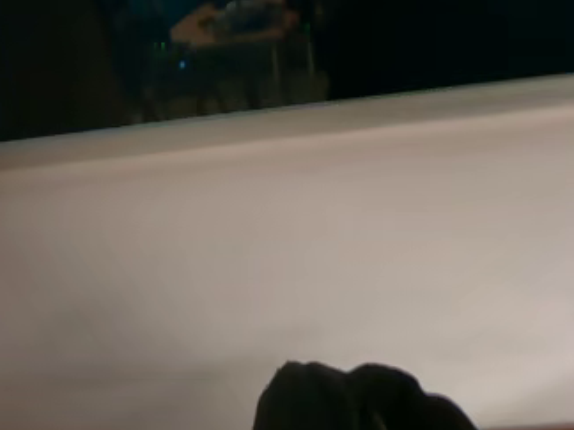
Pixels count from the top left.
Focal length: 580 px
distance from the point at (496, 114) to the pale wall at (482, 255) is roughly 14 cm
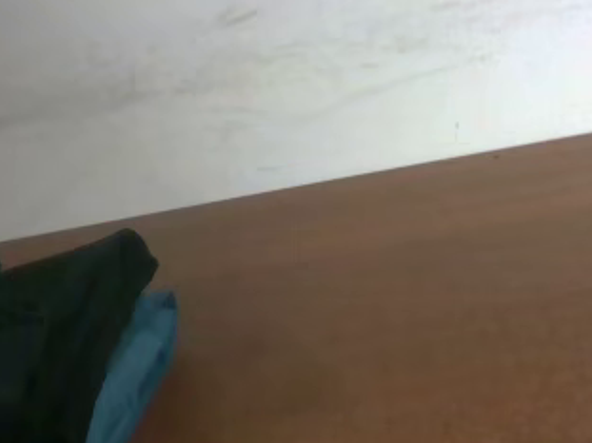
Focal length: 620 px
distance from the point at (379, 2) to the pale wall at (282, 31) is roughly 9 cm
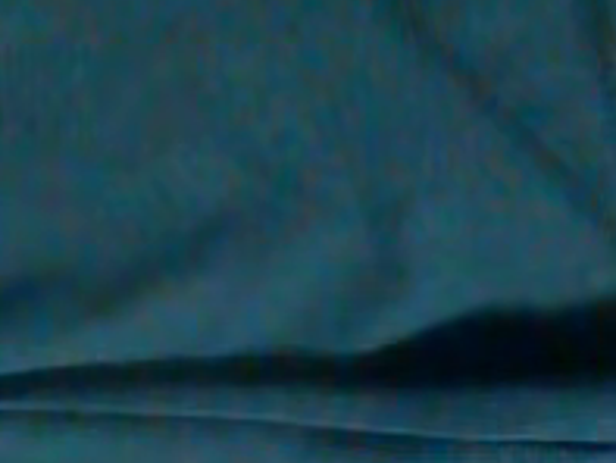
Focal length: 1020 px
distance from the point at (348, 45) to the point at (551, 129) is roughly 5 cm
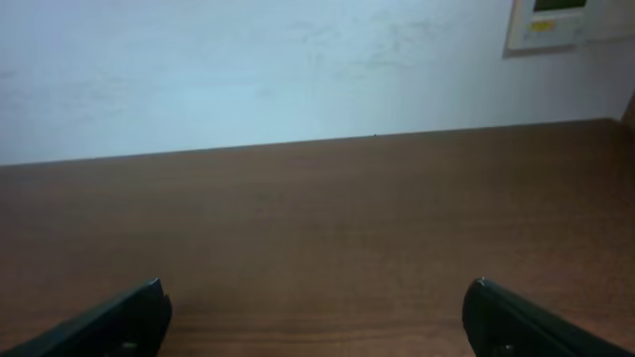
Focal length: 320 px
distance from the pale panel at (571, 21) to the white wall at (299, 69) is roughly 48 cm
